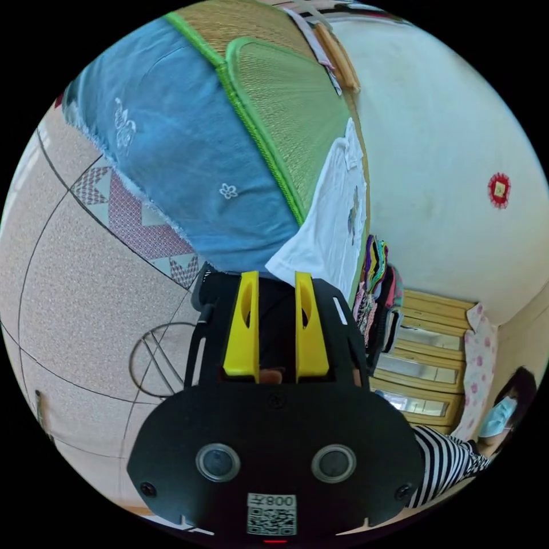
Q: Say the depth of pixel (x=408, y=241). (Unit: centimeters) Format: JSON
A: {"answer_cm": 106.3}
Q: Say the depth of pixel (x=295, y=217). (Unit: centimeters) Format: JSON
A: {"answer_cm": 19.8}
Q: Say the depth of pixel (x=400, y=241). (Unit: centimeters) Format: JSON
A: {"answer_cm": 111.0}
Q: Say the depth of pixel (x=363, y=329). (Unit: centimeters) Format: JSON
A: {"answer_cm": 88.1}
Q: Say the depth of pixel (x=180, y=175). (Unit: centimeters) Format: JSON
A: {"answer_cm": 15.9}
